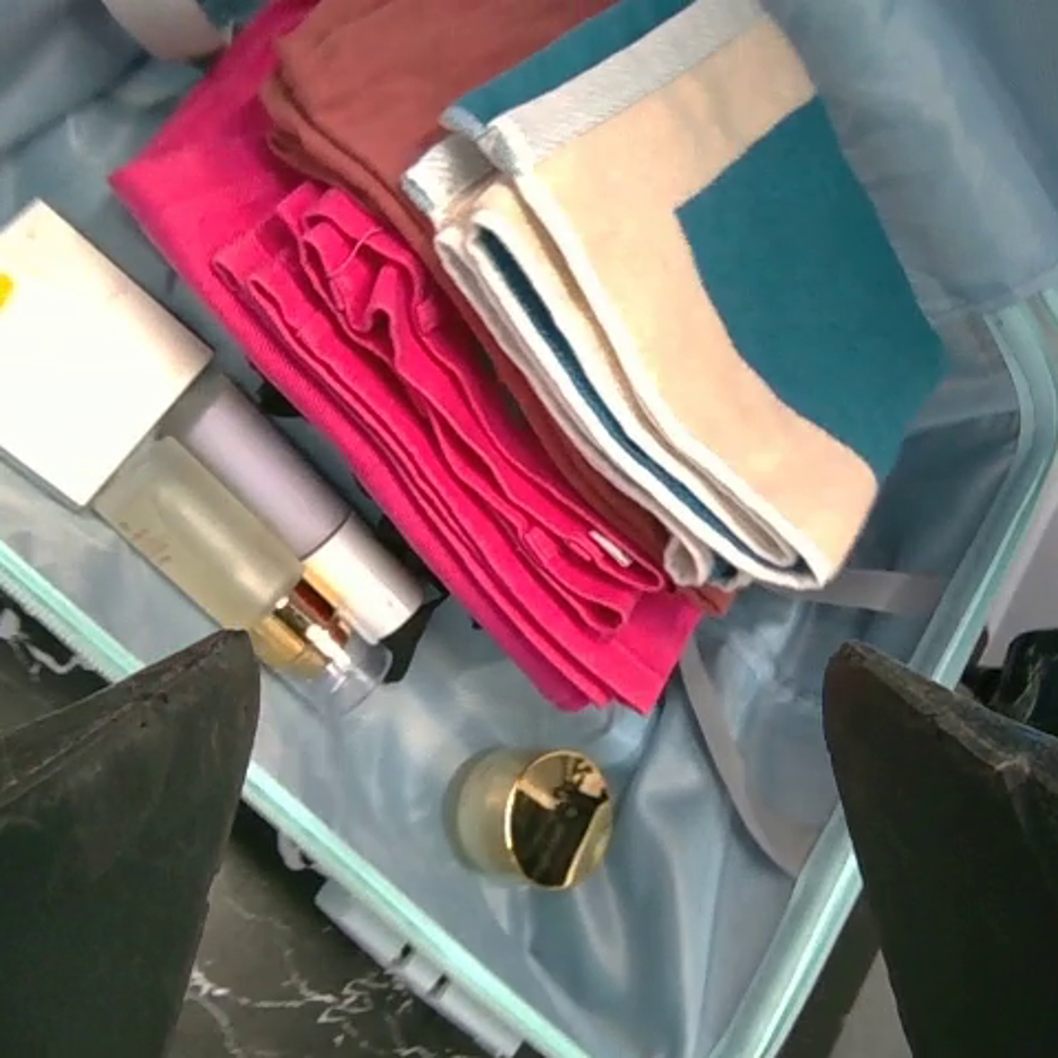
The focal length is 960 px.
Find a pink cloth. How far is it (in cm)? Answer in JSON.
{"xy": [305, 274], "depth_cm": 30.6}
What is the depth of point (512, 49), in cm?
33.6
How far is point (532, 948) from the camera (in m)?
0.41
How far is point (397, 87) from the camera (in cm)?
30.9
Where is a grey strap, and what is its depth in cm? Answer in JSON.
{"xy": [869, 589], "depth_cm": 47.3}
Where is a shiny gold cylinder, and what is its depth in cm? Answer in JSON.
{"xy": [525, 799], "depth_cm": 38.3}
